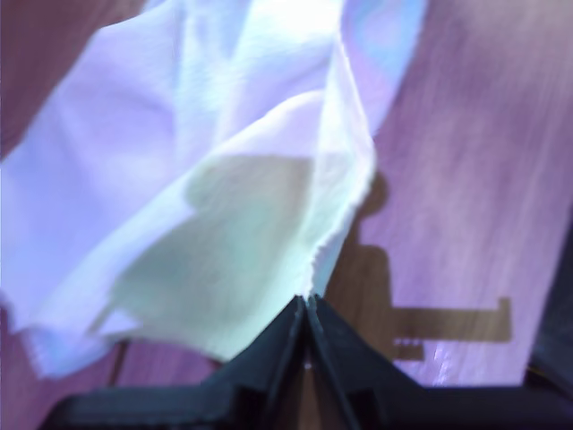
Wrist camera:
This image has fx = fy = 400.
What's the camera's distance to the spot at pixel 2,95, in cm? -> Estimated at 27.2 centimetres.
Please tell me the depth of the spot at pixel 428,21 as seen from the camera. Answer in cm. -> It's 21.6 centimetres away.
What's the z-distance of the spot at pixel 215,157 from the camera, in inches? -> Somewhere near 7.9 inches.
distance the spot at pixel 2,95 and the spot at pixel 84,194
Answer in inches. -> Best guess: 4.5 inches.
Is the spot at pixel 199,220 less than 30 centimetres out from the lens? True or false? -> True.
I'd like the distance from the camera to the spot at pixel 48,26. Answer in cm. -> Close to 27.1 centimetres.
